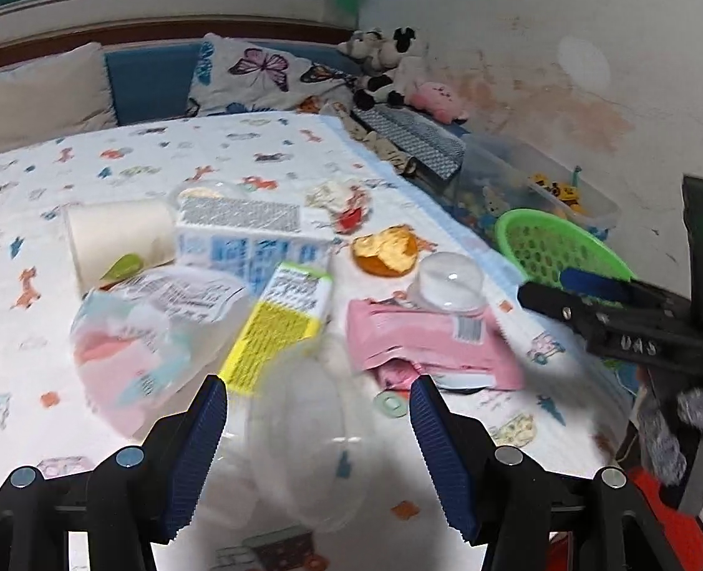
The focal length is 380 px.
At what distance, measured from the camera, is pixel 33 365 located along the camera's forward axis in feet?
0.62

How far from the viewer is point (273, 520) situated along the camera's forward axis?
16.9 centimetres

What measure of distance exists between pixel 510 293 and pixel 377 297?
0.472 ft

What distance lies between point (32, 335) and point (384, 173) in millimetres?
455

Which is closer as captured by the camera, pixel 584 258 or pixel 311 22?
pixel 584 258

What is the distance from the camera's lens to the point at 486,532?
6.3 centimetres

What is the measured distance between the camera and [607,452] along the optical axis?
0.24 meters

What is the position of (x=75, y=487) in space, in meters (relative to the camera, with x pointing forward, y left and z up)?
(0.060, 0.060, -0.046)

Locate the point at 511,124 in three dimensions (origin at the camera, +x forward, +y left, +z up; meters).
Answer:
(1.149, -0.554, 0.542)

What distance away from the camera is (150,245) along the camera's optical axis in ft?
0.82

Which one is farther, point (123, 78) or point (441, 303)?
point (123, 78)

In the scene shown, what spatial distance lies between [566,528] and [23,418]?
269 mm

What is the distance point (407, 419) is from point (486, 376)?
2.66 inches

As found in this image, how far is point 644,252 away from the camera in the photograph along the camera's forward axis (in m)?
0.86

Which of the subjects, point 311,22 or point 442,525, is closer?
point 442,525

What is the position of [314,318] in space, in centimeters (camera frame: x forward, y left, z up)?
(21.1, 2.1, -1.8)

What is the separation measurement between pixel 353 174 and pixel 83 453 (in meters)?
0.43

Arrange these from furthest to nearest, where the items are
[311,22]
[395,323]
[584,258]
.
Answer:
[311,22] → [584,258] → [395,323]

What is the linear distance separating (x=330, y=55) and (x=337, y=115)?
1.184ft

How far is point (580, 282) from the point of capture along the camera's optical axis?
27.4 centimetres

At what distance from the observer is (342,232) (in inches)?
14.89

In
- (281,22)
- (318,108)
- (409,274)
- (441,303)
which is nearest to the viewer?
(441,303)

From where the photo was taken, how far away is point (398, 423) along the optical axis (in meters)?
0.23
